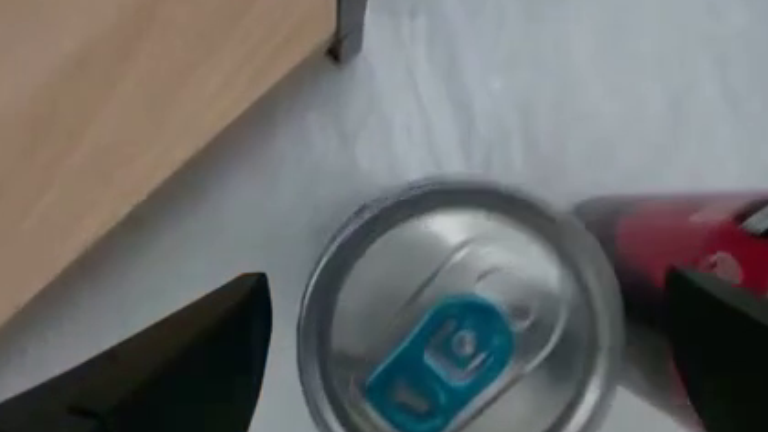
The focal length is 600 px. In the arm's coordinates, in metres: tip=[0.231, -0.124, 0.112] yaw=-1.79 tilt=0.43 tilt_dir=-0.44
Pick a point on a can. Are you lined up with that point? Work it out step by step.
Can: pixel (459, 335)
Going straight down, the gripper lands at: (464, 309)
Gap right in the picture ~ -0.003 m
Gap up in the picture ~ -0.003 m
Picture right, in the arm's axes = (cos(yaw), sin(yaw)) = (cos(-1.79), sin(-1.79)) = (-0.217, -0.976)
Picture up, in the arm's axes = (-sin(yaw), cos(yaw)) = (0.976, -0.217)
Move = gap right * picture right + gap up * picture up = -0.003 * (-0.217, -0.976) + (-0.003) * (0.976, -0.217) = (-0.002, 0.004) m
New position = tip + move = (0.231, -0.124) + (-0.002, 0.004) = (0.229, -0.120) m
Distance to move = sqrt((-0.002)**2 + 0.004**2) = 0.004 m
Lined up (within 0.02 m)? 0.004 < 0.02, so yes
